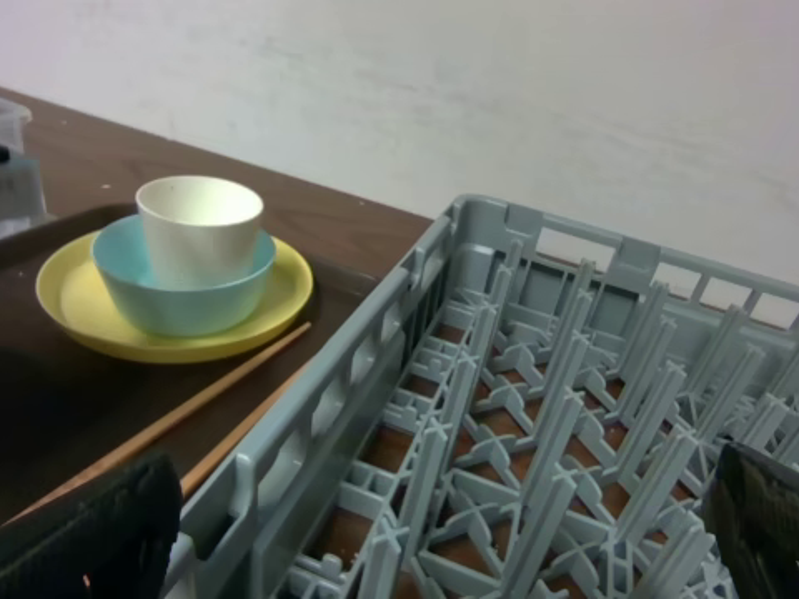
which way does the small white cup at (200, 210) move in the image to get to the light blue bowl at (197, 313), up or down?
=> down
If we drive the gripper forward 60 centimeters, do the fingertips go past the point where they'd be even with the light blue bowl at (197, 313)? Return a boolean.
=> true
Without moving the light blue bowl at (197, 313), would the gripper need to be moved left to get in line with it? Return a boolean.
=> true
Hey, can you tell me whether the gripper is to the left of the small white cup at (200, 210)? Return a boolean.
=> false
